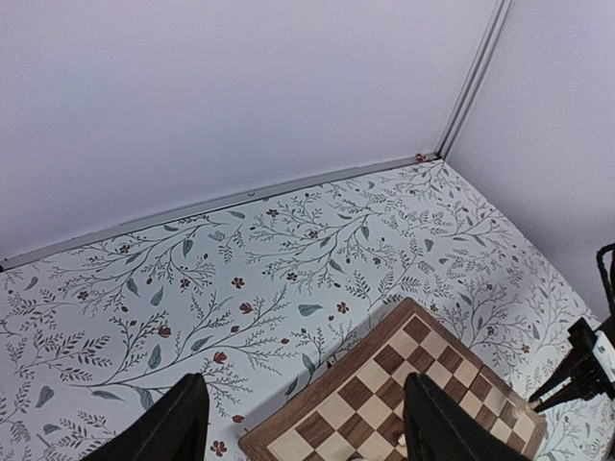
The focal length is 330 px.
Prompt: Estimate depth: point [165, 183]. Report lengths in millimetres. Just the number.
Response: 469

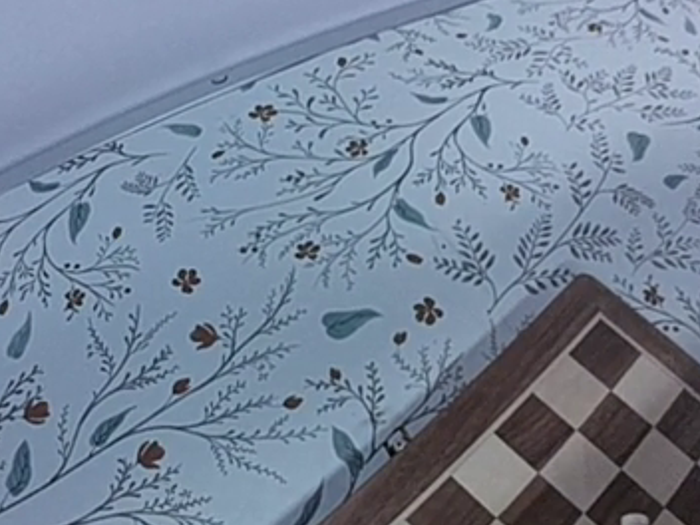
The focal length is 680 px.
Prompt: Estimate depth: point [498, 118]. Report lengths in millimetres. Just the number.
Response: 472

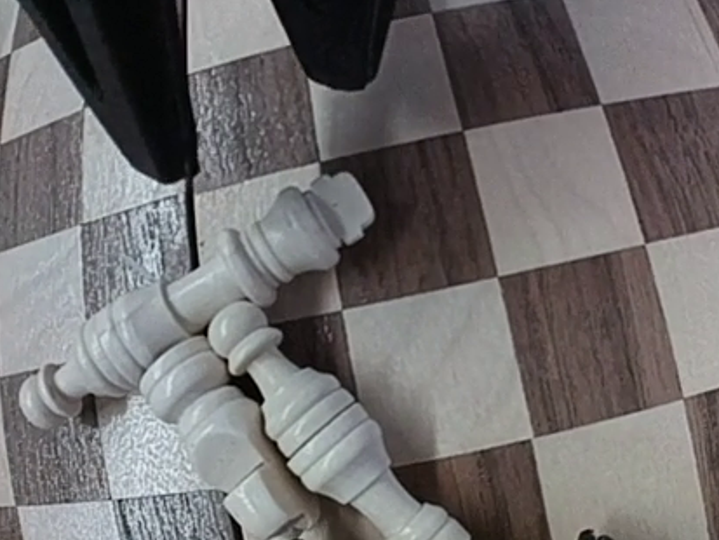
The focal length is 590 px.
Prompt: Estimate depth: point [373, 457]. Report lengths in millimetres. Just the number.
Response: 94

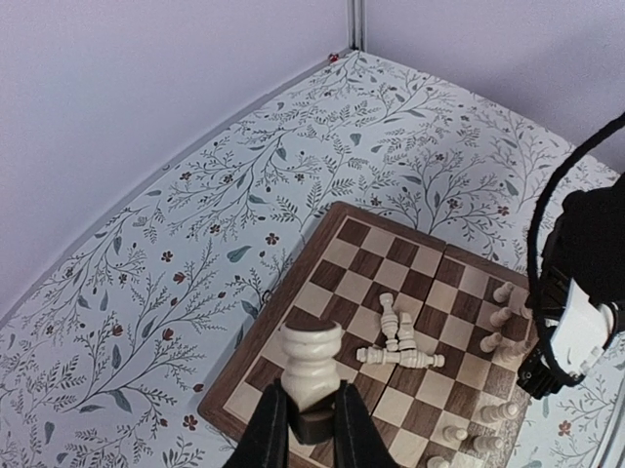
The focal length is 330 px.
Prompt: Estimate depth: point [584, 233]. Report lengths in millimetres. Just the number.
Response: 130

